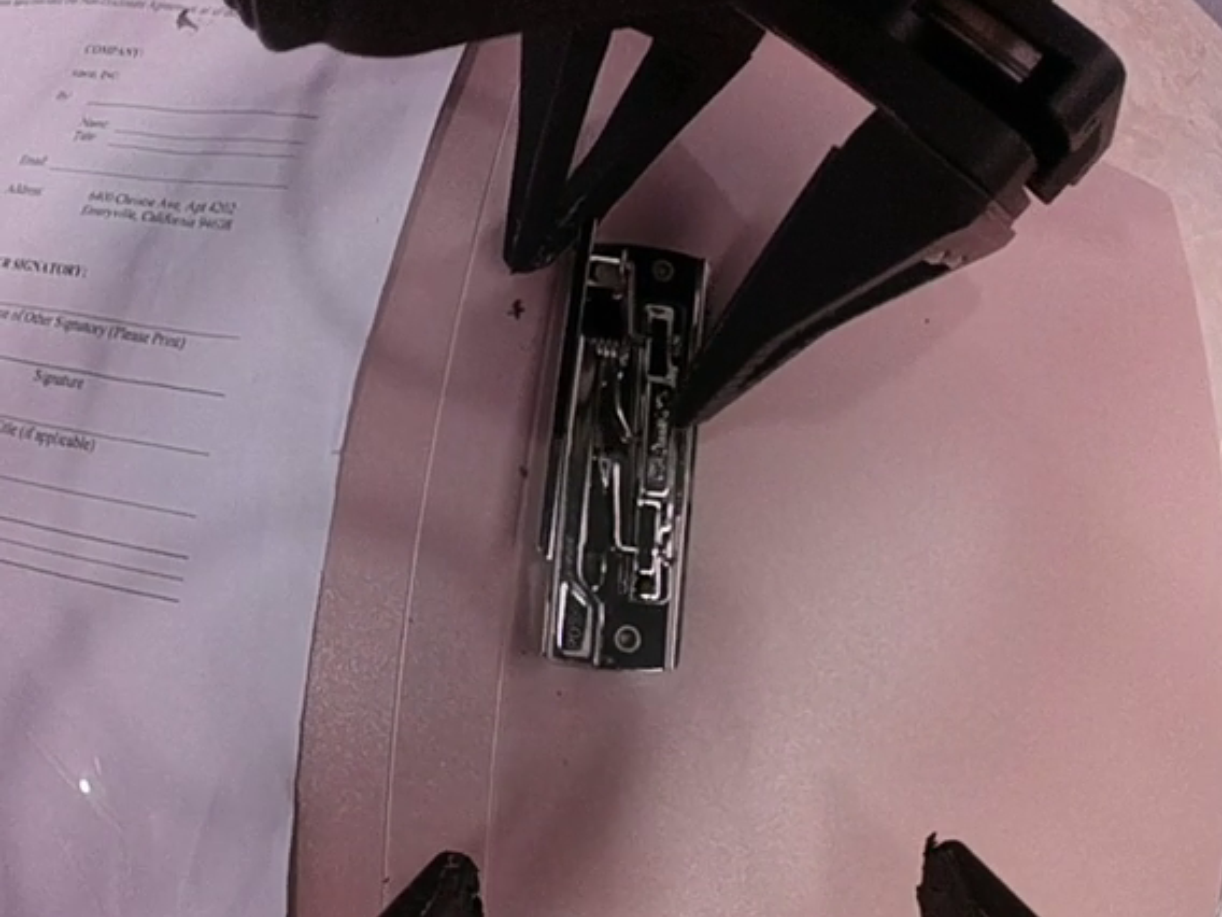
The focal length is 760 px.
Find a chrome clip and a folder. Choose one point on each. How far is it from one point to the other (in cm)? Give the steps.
Chrome clip: at (618, 511), depth: about 15.8 cm
Folder: at (926, 681), depth: about 17.7 cm
Difference in the image plane: about 8.4 cm
Depth difference = 17.7 - 15.8 = 1.9 cm
Distance = sqrt(difference in the image plane^2 + depth difference^2) = sqrt(8.4^2 + 1.9^2) = 8.6 cm
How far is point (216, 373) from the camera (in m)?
0.142
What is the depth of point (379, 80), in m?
0.166
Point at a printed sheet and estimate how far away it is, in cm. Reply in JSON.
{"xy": [151, 422], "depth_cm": 13.6}
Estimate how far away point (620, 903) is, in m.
0.146
